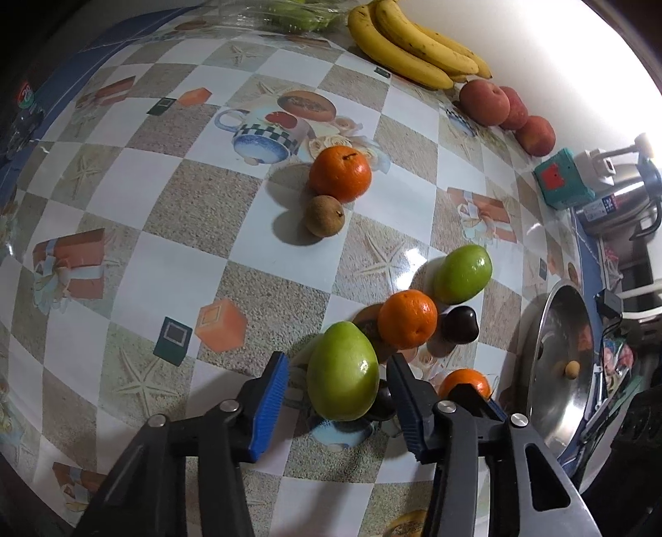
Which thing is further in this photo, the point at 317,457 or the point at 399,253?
the point at 399,253

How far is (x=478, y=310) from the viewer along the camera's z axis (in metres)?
0.193

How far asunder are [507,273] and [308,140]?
22.2 cm

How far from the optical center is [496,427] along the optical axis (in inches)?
2.67

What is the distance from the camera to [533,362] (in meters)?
0.166

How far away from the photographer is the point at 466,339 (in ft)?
0.536

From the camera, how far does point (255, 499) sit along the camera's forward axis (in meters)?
0.118

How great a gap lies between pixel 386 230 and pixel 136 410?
21.1cm

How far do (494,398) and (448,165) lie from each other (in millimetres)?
228

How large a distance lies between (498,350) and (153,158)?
0.331 meters

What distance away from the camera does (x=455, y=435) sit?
0.061 meters

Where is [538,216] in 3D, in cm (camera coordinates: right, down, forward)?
(28.4, -10.4, 25.9)

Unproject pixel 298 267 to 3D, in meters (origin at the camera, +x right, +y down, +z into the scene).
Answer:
(-0.022, -0.014, 0.155)

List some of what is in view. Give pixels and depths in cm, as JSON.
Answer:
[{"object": "green fruit", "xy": [343, 371], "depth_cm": 11.6}, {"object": "small brown fruit", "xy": [325, 215], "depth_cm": 14.2}]

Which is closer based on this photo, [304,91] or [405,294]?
[405,294]

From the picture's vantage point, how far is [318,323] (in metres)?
0.153

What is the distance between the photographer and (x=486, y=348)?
19.0 centimetres

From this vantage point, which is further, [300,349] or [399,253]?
[399,253]
